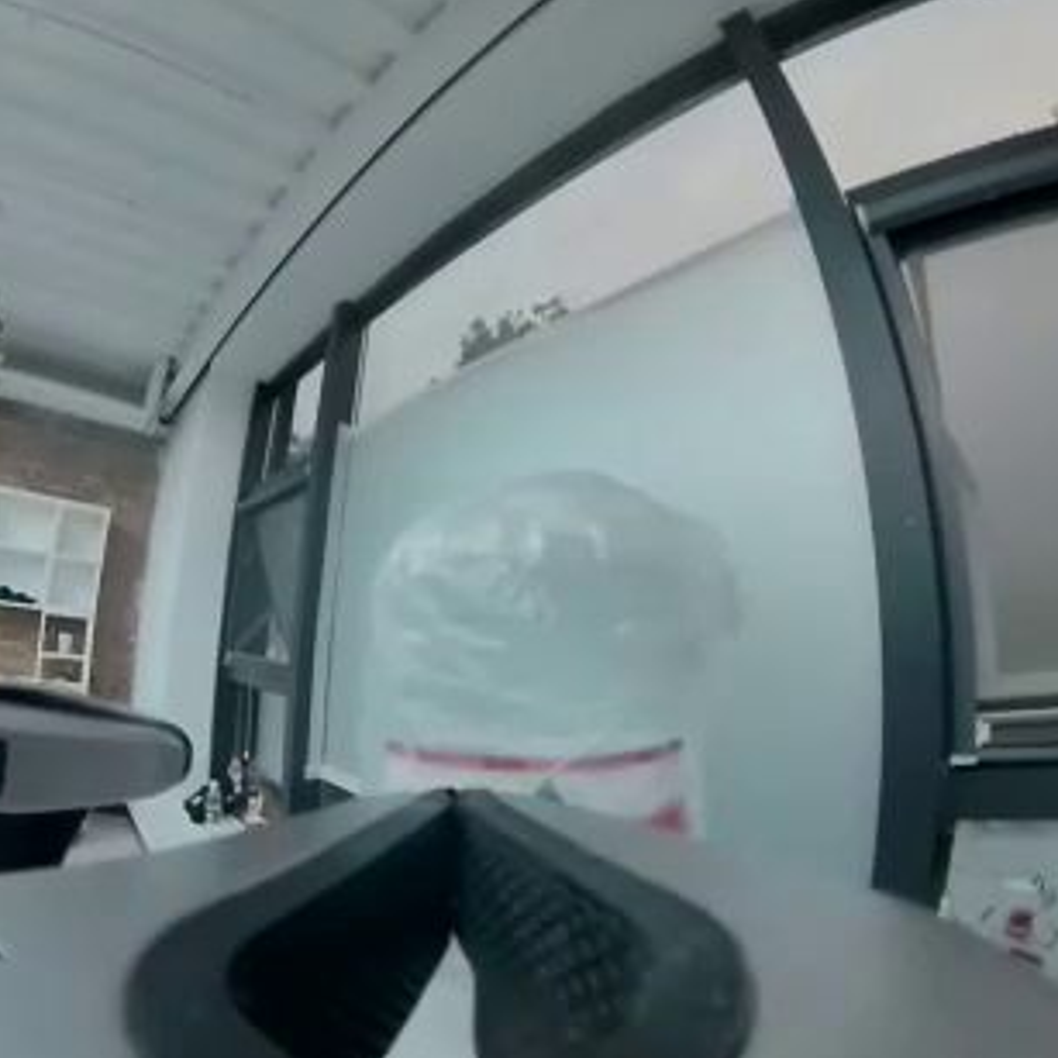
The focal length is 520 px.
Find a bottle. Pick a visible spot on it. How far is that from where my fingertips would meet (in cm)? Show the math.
Where the fingertips would meet: at (441, 779), depth ≈ 10.7 cm
Bottle: at (546, 632), depth ≈ 29.3 cm
Ahead = object depth − fingertip depth = 29.3 − 10.7 = 18.6 cm
Right of the fingertips ≈ 4.9 cm
Down from the fingertips ≈ 0.2 cm
Straight-line distance = √(ahead² + right² + down²) = √(18.6² + 4.9² + 0.2²) = 19.2 cm
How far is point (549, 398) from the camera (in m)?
1.173
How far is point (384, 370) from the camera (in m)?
1.839
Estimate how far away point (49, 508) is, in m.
2.510
